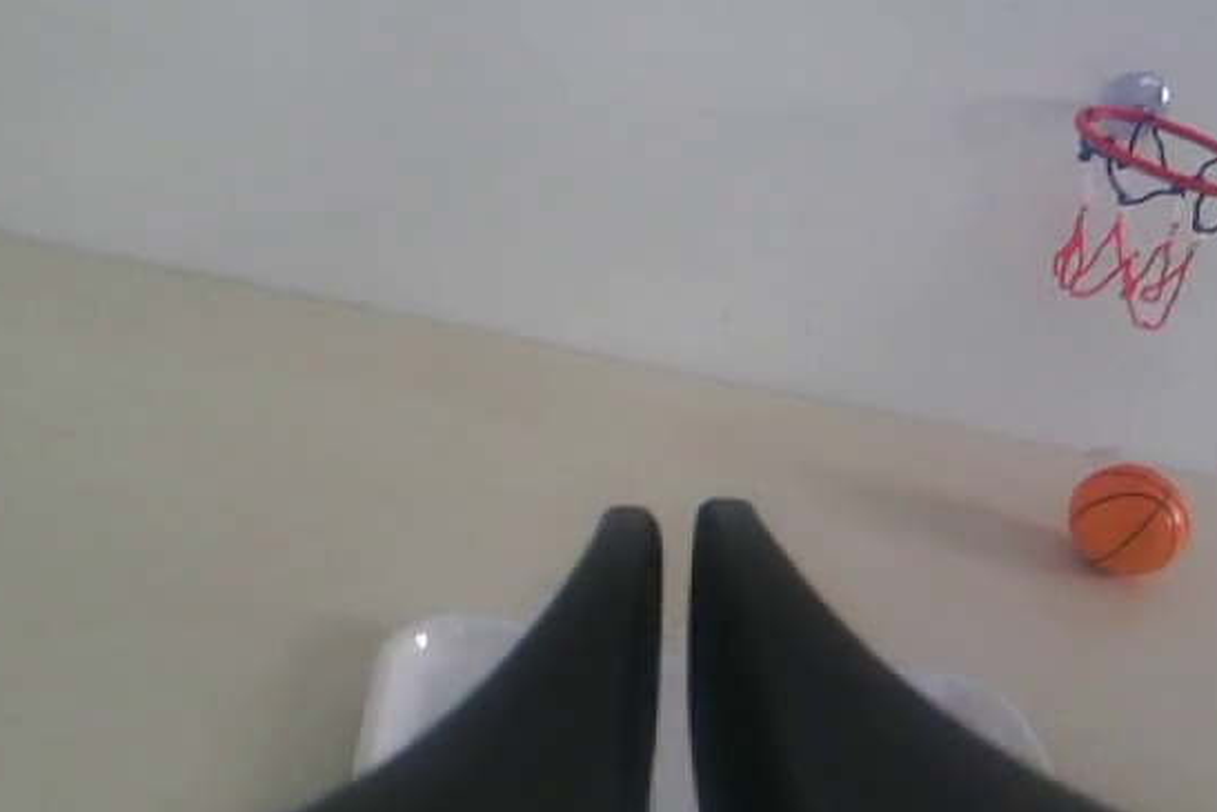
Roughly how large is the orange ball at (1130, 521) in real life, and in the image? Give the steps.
Actual size ≈ 6.0 cm
Opposite edges: (1130, 463), (1130, 577)
Apparent size = 577 - 463 = 114 px
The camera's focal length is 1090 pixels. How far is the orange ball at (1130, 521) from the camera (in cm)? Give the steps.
Distance = focal length * actual size / apparent size = 1090 * 6.0 / 114 = 57.4 cm
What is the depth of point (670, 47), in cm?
62.8
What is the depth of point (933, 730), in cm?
7.2
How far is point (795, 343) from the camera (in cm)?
70.7
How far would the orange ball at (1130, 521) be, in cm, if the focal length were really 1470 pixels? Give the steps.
Distance = focal length * actual size / apparent size = 1470 * 6.0 / 114 = 77.4 cm
